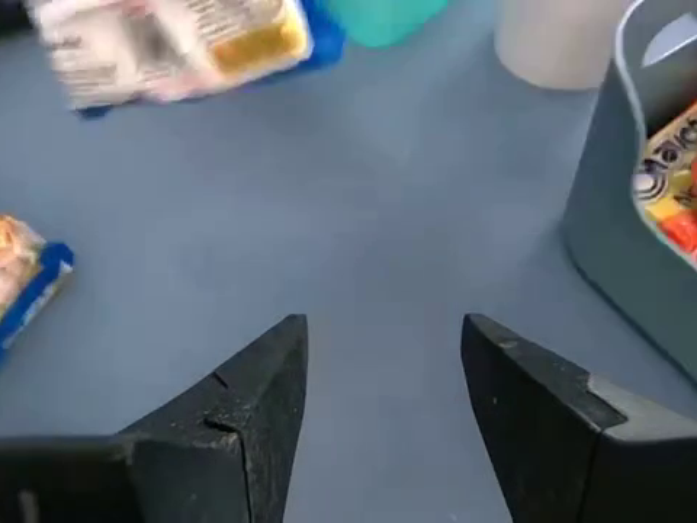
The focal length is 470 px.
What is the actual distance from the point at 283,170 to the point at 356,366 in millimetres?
133

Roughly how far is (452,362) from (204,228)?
16.0cm

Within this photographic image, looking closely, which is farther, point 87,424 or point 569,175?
point 569,175

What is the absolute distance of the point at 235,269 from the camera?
0.27m

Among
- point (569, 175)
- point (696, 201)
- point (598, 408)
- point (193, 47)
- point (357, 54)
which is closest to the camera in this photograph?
point (598, 408)

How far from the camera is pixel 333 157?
0.30 m

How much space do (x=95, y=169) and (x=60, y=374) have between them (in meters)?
0.14

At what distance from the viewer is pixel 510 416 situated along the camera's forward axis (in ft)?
0.27

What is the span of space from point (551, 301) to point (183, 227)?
0.692 ft

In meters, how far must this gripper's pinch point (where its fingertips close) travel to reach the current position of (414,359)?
0.13

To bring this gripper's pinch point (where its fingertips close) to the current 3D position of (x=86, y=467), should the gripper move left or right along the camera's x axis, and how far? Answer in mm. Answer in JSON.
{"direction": "left", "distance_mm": 31}

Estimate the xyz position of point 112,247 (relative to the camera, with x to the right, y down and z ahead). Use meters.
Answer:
(-0.139, -0.008, 0.279)

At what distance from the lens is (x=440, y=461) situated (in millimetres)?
212

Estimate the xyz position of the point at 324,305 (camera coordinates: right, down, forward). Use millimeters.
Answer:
(-13, 23, 252)

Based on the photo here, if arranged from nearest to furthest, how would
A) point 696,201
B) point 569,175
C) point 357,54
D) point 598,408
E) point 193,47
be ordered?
point 598,408 → point 193,47 → point 696,201 → point 569,175 → point 357,54

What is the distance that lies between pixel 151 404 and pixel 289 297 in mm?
86

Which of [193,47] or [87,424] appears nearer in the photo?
[193,47]

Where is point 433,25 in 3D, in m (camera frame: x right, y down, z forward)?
(0.064, -0.179, 0.357)

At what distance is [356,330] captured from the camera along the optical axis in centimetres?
24.5

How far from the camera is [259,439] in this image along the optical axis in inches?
2.61

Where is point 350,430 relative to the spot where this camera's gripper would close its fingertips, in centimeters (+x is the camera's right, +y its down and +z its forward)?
(-1.0, 6.0, 11.2)

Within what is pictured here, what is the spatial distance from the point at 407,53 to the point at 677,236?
218 millimetres

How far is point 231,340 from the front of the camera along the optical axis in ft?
0.81

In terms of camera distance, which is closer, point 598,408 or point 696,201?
point 598,408

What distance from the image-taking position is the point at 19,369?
24.5cm

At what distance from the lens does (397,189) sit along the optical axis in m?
0.29

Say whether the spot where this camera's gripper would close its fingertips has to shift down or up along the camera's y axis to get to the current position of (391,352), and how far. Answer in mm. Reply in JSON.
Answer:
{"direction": "down", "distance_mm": 27}
